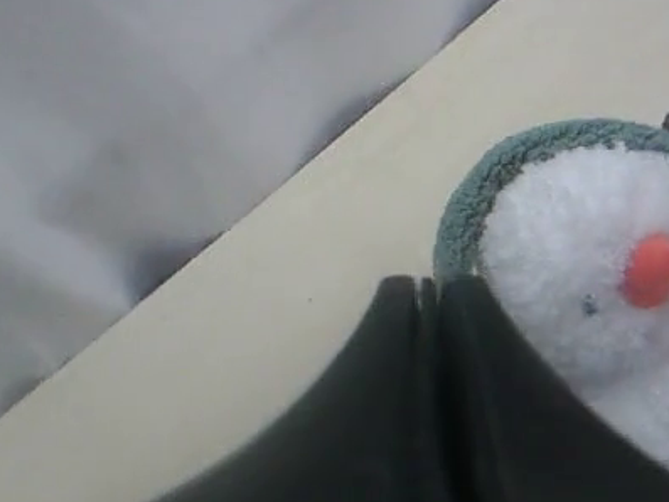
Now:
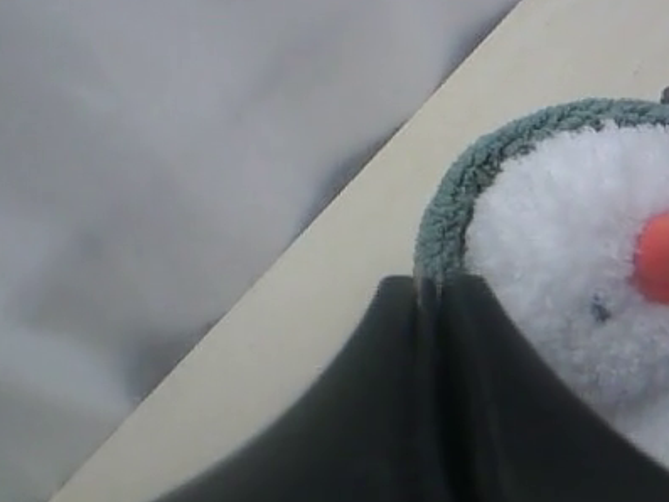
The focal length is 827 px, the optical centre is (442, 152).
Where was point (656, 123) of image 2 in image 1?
[658, 150]
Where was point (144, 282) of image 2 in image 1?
[155, 191]
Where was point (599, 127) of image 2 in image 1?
[610, 146]
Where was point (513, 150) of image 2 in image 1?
[534, 155]
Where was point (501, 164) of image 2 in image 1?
[522, 166]
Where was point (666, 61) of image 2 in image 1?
[660, 59]
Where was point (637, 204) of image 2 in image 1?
[634, 225]
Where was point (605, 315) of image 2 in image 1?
[592, 311]
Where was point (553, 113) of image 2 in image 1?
[573, 127]
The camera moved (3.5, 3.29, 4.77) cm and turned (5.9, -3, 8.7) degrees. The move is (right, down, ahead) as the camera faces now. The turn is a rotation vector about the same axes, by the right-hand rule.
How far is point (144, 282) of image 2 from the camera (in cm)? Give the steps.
Match in image 1: (155, 191)
Lens distortion: small
Without the rotation = (155, 191) rotated by (-5.9, 3, -8.7) degrees = (215, 315)
Disparity in x = 215 − 144 = 71 px
Pixels from centre = 215 − 442 = -227 px
Depth = (focal length × move right − pixels from centre × move ahead) / disparity = (827 × 3.5 − (-227) × 4.77) / 71 = (2894.5 − (-1082.79)) / 71 = 3977.29 / 71 = 56.0 cm
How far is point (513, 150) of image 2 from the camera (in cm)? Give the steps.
Match in image 1: (534, 155)
Lens distortion: small
Without the rotation = (534, 155) rotated by (-5.9, 3, -8.7) degrees = (584, 223)
Disparity in y = 223 − 150 = 73 px
Pixels from centre = 223 − 152 = 71 px
Depth = (focal length × move down − pixels from centre × move ahead) / disparity = (827 × 3.29 − 71 × 4.77) / 73 = (2720.83 − 338.67) / 73 = 2382.16 / 73 = 32.6 cm
